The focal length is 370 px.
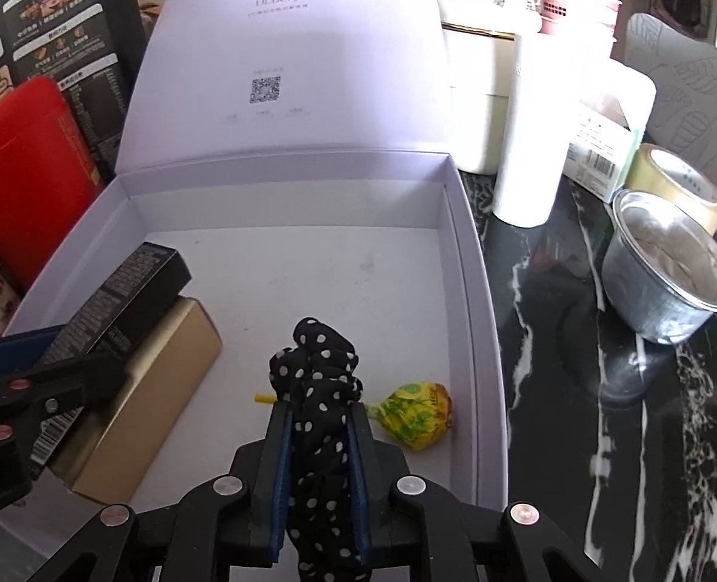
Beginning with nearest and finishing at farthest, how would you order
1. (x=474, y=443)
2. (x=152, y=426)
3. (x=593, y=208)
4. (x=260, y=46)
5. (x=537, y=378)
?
(x=474, y=443) < (x=152, y=426) < (x=537, y=378) < (x=260, y=46) < (x=593, y=208)

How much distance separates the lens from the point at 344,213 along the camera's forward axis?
0.23 meters

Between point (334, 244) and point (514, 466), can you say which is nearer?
point (514, 466)

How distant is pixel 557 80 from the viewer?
6.54 inches

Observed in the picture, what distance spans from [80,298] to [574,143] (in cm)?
38.5

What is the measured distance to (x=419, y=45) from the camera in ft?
0.64

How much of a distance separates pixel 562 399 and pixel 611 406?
0.102 ft

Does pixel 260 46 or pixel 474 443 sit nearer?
pixel 474 443

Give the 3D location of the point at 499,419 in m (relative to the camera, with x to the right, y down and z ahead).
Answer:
(0.042, 0.037, 0.099)

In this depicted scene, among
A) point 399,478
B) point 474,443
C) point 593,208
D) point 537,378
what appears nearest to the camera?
point 399,478

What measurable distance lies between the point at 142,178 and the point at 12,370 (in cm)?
15.8

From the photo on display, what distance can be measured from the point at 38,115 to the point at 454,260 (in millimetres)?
251

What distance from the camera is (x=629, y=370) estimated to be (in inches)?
6.51

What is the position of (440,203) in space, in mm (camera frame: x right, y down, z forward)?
(50, -53, 217)

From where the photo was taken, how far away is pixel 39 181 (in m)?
0.16

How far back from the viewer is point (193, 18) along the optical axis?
0.704 ft

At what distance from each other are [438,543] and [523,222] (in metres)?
0.23

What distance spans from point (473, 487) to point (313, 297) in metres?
0.13

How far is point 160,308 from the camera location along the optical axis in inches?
5.65

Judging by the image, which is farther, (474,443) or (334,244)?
(334,244)

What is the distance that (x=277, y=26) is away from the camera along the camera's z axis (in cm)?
20.5

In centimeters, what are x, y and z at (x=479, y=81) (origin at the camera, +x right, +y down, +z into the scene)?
(8.4, -14.1, 21.5)

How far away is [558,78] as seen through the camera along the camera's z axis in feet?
0.54
